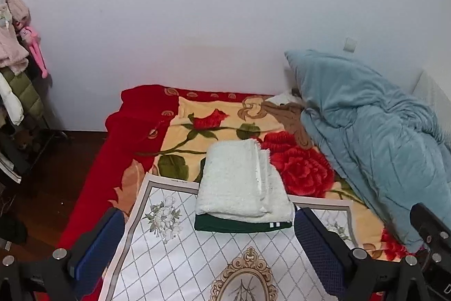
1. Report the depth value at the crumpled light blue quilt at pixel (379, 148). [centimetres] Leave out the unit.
65.4
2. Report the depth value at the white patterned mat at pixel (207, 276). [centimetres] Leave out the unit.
55.3
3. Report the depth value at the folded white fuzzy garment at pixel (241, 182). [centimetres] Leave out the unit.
70.5
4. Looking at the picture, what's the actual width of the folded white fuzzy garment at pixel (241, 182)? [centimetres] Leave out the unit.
29.2
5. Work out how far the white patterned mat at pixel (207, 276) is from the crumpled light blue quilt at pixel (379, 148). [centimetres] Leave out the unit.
79.9
